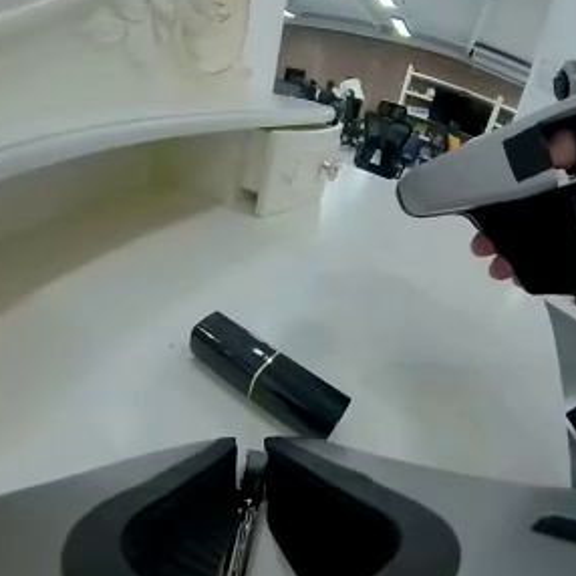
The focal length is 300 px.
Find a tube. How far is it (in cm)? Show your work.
Position in the image: (270, 377)
Endpoints: (192, 328), (336, 424)
Size in the image = √((336 - 192)² + (424 - 328)²) = 173 px
Real size ≈ 7.3 cm
Distance from the camera = focal length × real size / size in the image = 300 × 7.3 / 173 = 12.7 cm
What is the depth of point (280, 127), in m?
0.228
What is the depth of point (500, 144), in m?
0.098
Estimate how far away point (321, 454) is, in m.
0.089
